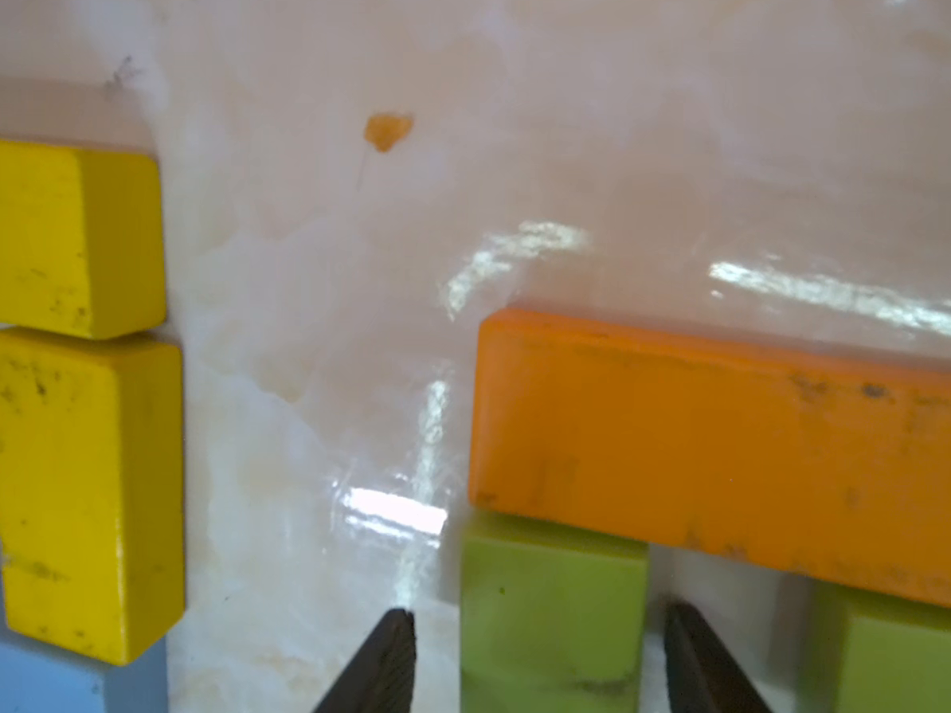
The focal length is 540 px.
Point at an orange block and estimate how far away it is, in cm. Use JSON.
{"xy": [905, 479], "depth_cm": 7.3}
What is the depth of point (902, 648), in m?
0.077
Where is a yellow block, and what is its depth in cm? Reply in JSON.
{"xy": [17, 233], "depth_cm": 9.2}
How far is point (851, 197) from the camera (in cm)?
8.1
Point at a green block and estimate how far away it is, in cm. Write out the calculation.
Location: (554, 585)
Endpoints: (462, 670), (639, 677)
Span in pixels = √((639 - 462)² + (677 - 670)²) = 177 px
Real span ≈ 3.0 cm
Depth = focal length · real span / span in pixels = 540 · 3.0 / 177 = 9.2 cm
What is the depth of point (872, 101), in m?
0.078
